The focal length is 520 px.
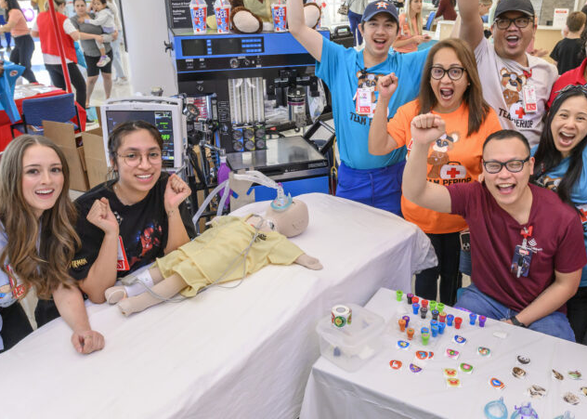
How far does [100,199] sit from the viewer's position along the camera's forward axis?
1836 millimetres

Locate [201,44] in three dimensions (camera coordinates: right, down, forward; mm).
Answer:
(-528, -960, 3032)

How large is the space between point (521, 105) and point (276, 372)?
1648 mm

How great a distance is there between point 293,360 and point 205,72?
1976 millimetres

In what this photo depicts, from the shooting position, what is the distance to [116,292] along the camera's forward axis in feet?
5.85

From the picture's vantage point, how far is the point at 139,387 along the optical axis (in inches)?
55.9

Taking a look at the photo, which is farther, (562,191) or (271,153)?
(271,153)

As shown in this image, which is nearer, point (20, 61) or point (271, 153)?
point (271, 153)

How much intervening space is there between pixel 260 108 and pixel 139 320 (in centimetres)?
191

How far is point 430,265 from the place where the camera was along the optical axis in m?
2.39

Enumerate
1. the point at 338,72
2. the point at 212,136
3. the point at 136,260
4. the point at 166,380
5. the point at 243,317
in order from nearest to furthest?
the point at 166,380 → the point at 243,317 → the point at 136,260 → the point at 338,72 → the point at 212,136

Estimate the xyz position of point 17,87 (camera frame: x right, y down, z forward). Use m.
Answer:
(-2.88, -1.29, 5.69)

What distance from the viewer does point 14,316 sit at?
2.03 m

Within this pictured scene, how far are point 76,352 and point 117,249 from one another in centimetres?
40

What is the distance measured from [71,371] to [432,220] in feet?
5.11

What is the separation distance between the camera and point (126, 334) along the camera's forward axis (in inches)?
64.3

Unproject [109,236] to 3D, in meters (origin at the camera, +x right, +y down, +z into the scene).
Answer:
(-0.62, 0.09, 1.82)

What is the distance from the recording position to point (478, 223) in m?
1.91

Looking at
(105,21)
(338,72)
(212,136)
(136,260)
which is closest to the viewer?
(136,260)

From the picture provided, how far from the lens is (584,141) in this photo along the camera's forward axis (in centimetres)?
191

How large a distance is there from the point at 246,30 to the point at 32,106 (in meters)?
2.75

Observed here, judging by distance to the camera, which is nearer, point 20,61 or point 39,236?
point 39,236

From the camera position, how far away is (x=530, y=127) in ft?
7.75
